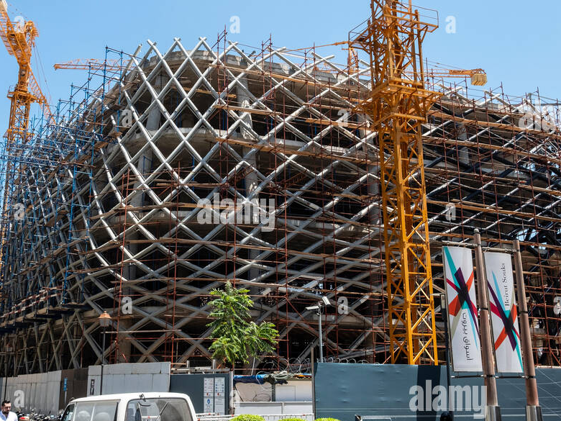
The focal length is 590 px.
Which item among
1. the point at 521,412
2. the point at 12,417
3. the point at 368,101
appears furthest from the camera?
the point at 368,101

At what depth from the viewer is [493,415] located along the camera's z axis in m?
11.7

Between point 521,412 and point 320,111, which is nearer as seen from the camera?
point 521,412

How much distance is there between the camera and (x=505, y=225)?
3992 cm

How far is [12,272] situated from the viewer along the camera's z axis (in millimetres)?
45126

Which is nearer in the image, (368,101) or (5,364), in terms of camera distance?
(368,101)

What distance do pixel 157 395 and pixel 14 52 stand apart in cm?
6078

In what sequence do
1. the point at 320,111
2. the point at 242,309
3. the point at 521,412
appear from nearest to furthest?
the point at 521,412, the point at 242,309, the point at 320,111

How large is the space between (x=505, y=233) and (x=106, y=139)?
2633cm

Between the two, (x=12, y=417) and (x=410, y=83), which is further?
(x=410, y=83)

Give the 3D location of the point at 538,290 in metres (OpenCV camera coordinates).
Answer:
(15.16, 4.76, 36.04)

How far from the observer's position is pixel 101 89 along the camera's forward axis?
36.7m

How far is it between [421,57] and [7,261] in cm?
3674

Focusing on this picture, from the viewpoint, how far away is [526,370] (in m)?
11.9

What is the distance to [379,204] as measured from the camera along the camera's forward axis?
3423 cm

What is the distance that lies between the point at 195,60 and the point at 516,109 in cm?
2158

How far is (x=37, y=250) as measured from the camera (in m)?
41.7

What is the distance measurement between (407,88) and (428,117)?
11.9m

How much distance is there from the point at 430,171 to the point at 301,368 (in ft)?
47.4

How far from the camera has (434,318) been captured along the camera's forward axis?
85.3 feet

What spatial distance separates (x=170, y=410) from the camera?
10225 millimetres

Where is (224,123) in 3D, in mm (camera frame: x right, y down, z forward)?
(-3497, -5311, 36476)

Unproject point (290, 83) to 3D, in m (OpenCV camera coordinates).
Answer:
(0.51, -7.44, 35.40)
